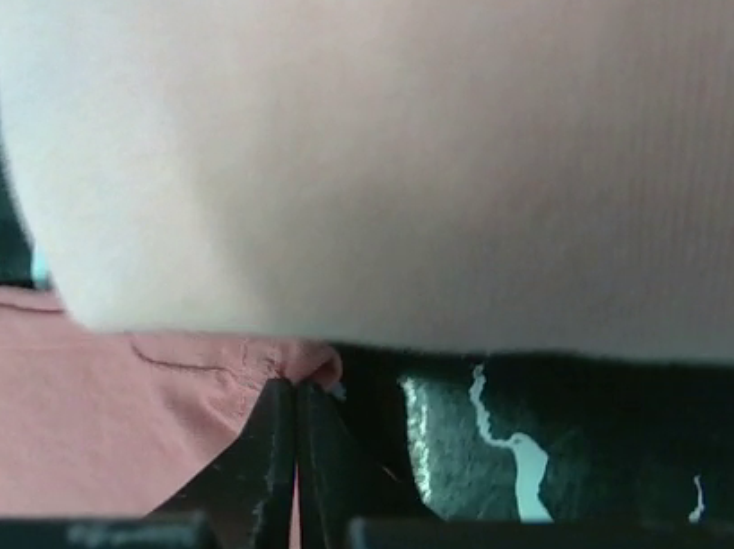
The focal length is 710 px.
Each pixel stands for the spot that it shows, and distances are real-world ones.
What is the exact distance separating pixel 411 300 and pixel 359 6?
0.030 m

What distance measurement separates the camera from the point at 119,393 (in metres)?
0.201

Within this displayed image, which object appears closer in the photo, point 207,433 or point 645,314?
point 645,314

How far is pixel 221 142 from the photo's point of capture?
0.075 m

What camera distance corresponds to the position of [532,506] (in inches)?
5.94

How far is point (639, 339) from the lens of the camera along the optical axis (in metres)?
0.070

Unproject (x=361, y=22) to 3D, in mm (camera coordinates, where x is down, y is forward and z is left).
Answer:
(-22, 64, 1)

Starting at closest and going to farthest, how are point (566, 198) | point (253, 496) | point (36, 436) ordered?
point (566, 198)
point (253, 496)
point (36, 436)

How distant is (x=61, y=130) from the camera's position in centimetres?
8.9

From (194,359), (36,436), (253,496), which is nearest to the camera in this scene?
(253,496)

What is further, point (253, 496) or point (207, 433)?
point (207, 433)

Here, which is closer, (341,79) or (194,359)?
(341,79)

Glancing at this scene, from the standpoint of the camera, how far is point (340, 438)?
0.351 ft

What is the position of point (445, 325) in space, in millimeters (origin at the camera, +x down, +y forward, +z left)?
(6, 78, -8)

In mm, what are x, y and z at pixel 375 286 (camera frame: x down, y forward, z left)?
(1, 76, -1)

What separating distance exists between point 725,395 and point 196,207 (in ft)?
0.330

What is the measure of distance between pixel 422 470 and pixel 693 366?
6.2 centimetres

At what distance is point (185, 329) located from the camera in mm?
98

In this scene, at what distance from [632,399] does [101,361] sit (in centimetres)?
14.4

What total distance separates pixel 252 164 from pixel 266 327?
0.078ft

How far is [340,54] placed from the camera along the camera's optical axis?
0.066m

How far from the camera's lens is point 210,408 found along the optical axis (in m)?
0.187

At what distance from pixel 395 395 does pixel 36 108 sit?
0.098 meters
